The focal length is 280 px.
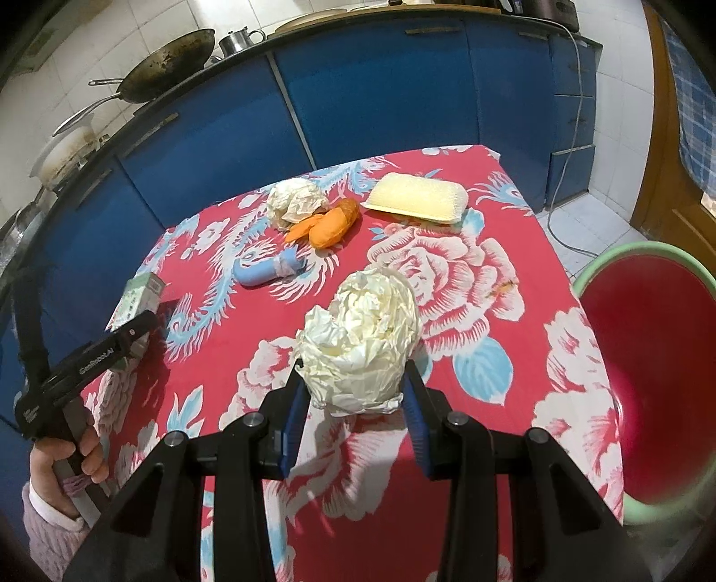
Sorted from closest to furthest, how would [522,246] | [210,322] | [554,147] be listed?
[522,246] < [210,322] < [554,147]

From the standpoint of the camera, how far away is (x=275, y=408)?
82mm

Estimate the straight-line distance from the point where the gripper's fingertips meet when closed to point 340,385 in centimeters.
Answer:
3.7

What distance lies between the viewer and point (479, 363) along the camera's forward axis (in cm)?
13.5

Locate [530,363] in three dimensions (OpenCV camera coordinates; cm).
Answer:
(9.5, 3.6, 12.4)

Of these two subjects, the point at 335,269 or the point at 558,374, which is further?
the point at 335,269

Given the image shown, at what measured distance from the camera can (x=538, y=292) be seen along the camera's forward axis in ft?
0.487

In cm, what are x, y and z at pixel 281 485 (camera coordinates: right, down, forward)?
(-4.1, 10.4, 12.1)

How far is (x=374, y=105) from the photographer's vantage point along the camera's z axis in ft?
1.653

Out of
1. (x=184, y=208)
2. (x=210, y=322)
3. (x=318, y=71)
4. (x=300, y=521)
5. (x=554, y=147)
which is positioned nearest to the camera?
(x=300, y=521)

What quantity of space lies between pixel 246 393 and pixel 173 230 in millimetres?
413

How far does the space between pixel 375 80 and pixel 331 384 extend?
621 mm

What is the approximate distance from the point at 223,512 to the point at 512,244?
0.218 m

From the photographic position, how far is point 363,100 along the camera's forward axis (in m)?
0.488

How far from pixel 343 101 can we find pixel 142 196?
490mm

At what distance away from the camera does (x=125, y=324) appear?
0.584ft

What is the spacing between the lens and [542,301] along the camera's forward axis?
0.144 meters

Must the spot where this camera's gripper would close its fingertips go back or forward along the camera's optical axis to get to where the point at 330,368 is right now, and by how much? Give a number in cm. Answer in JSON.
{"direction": "back", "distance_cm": 3.3}

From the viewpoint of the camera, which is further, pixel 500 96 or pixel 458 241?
pixel 500 96

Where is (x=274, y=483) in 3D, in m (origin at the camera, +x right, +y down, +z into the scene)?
(-0.046, 0.104, 0.123)

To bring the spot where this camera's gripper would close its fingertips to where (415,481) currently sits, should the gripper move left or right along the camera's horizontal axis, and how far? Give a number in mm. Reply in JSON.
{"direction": "right", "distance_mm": 27}

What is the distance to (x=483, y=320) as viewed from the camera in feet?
0.492

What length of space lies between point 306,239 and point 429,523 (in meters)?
0.238

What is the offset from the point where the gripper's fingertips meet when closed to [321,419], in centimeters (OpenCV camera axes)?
(-2.0, 3.2, 1.3)

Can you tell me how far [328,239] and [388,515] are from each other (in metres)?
0.193

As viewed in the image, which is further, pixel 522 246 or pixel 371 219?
pixel 371 219

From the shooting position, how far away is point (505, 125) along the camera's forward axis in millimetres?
611
